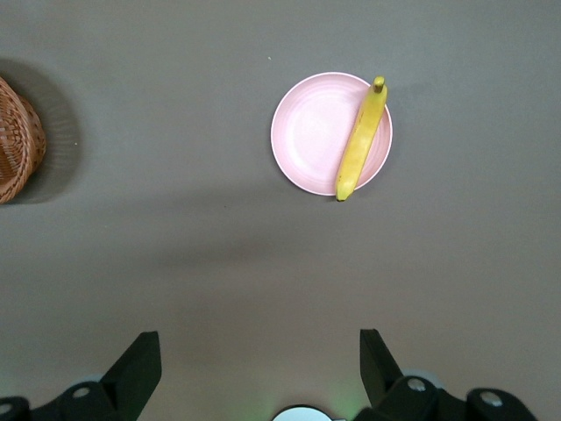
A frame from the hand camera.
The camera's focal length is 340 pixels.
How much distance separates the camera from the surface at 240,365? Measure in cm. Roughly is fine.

Estimated at 69 centimetres.

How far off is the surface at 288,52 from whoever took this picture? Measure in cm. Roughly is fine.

It's roughly 55 centimetres from the lens.

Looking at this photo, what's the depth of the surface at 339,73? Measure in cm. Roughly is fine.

Its depth is about 54 centimetres.

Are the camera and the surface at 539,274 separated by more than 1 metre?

No

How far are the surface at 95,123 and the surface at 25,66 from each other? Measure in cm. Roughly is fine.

It's about 15 centimetres.

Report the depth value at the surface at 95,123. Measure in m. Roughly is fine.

Approximately 0.59 metres.

